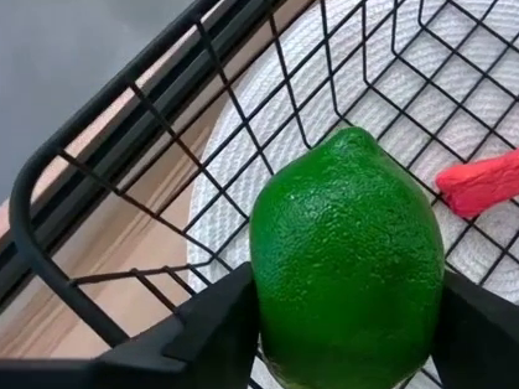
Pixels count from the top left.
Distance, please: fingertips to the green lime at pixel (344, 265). around 0.030 metres
